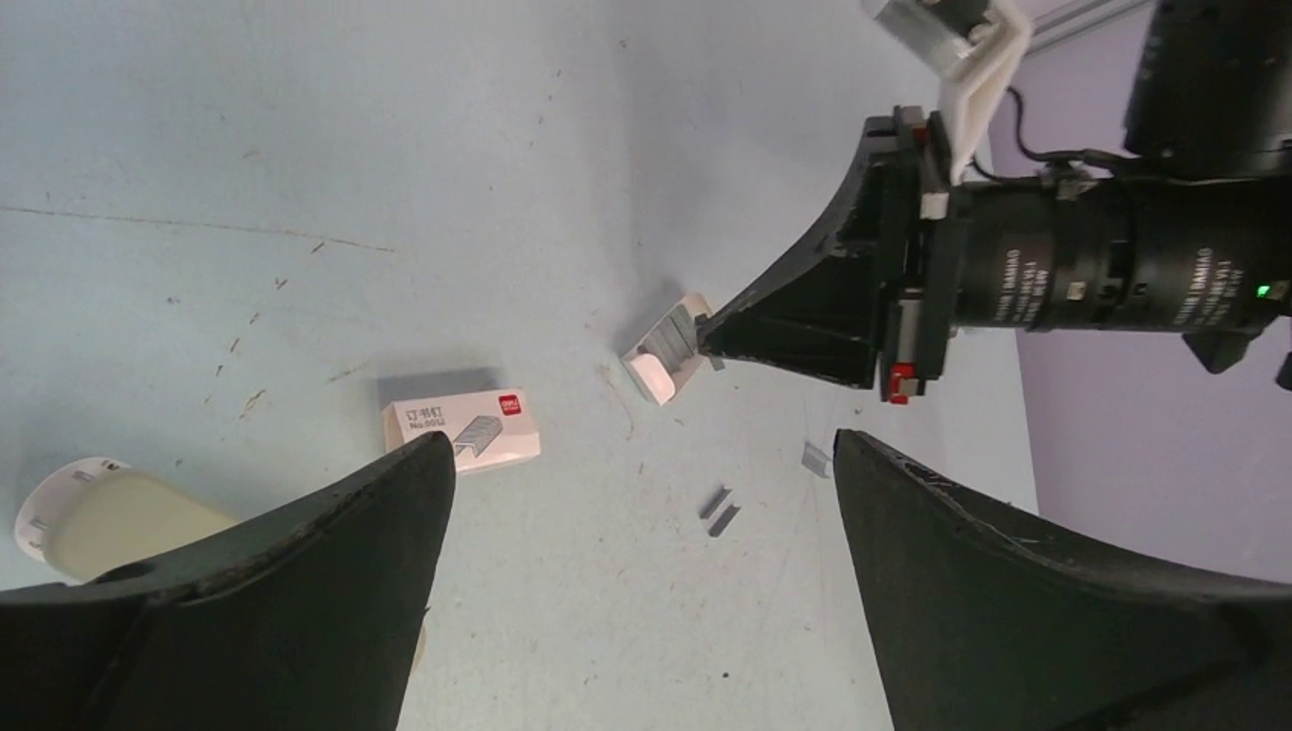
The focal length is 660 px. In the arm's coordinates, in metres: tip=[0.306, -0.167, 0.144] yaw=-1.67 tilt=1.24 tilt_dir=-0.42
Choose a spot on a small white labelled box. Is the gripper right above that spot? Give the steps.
Small white labelled box: at (486, 419)
Where the gripper would land: (399, 475)
Offset right in the image ~ 0.024 m
Offset up in the image ~ 0.021 m
Image right, in the arm's axes = (cos(yaw), sin(yaw)) = (cos(-1.67), sin(-1.67)) = (-0.099, -0.995)
Image up, in the arm's axes = (-sin(yaw), cos(yaw)) = (0.995, -0.099)
Move = offset right * image right + offset up * image up = 0.024 * (-0.099, -0.995) + 0.021 * (0.995, -0.099) = (0.019, -0.026) m
Goal = tip + move = (0.306, -0.167) + (0.019, -0.026) = (0.325, -0.193) m
Distance to move = sqrt(0.019**2 + (-0.026)**2) = 0.032 m
Lined up (within 0.02 m)? 0.032 >= 0.02, so no
